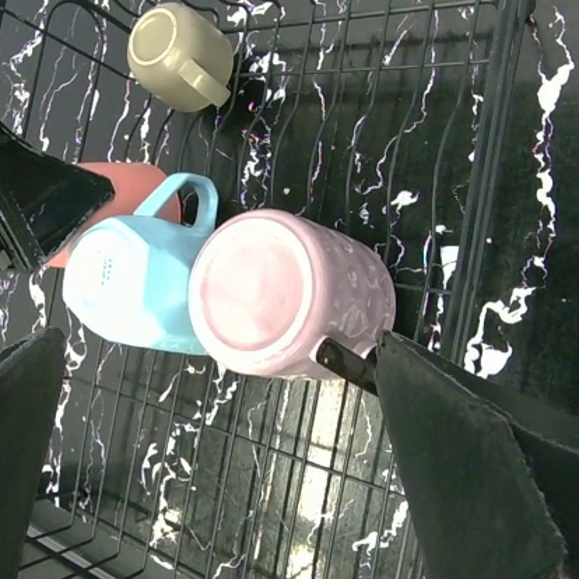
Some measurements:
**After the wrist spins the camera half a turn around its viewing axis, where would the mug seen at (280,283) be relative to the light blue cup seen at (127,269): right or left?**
left

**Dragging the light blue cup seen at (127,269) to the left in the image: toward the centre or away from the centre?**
away from the centre

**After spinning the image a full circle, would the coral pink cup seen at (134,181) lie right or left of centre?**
left

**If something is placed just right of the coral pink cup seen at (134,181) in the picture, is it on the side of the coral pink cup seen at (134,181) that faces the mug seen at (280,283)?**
yes

